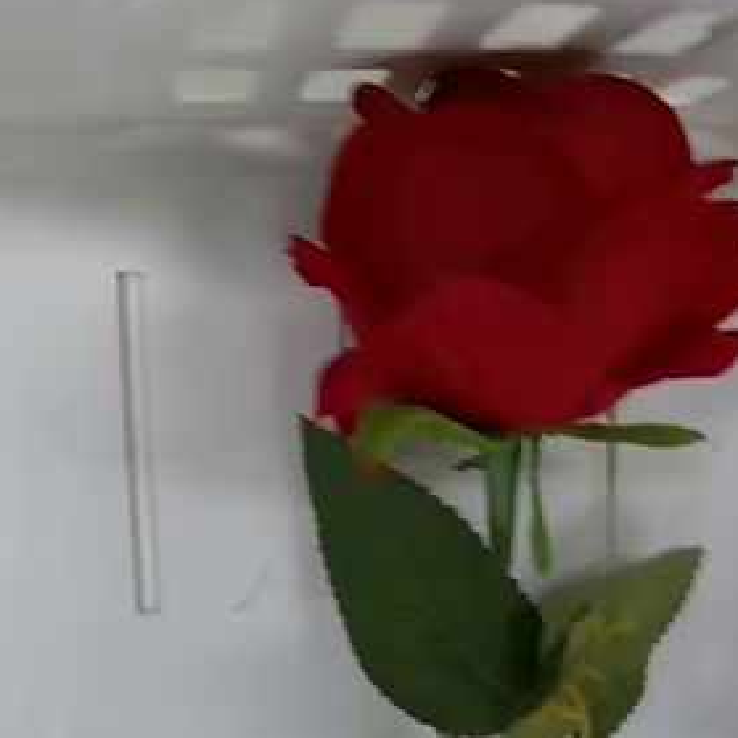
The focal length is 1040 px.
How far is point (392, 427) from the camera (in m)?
0.173
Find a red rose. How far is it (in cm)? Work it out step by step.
Position in the image: (493, 247)
Endpoints: (518, 81), (531, 427)
Apparent size = sqrt((531 - 518)^2 + (427 - 81)^2) = 346 px
Real size: about 5.9 cm
Depth = focal length * real size / apparent size = 1040 * 5.9 / 346 = 17.7 cm
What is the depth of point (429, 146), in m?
0.172
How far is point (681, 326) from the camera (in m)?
0.183
